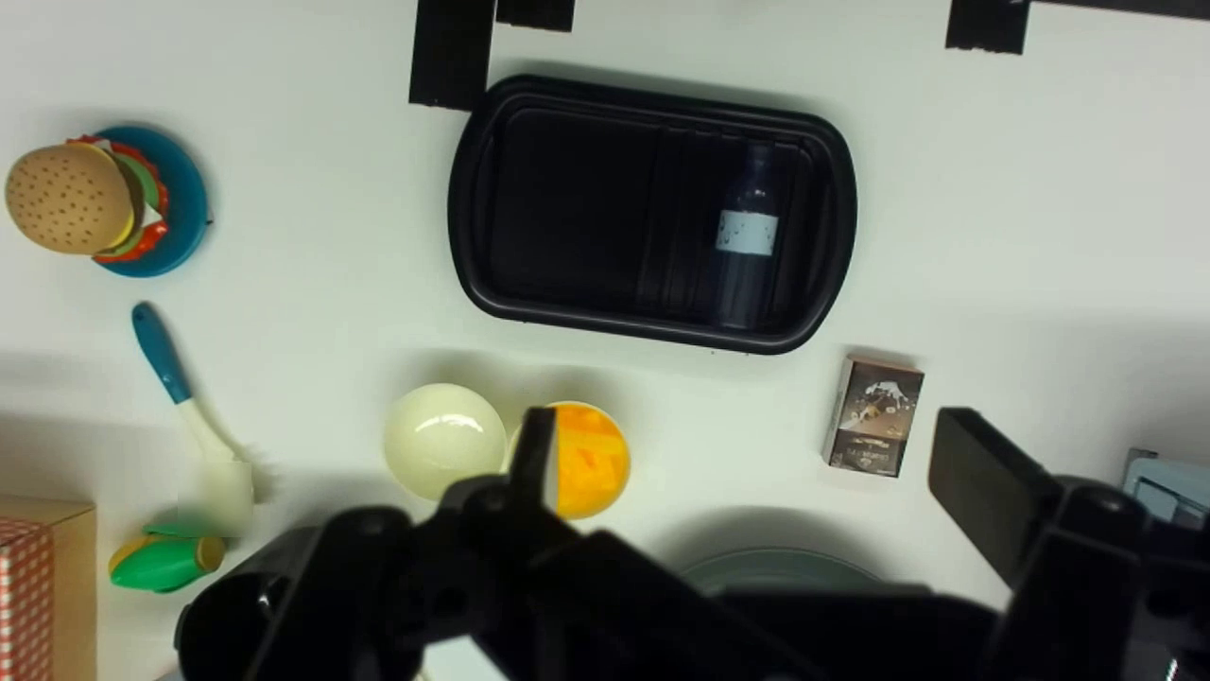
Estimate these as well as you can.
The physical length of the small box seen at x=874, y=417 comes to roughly three inches.
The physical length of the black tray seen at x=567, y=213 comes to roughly ten inches.
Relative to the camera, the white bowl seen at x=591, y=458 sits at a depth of eighteen inches.
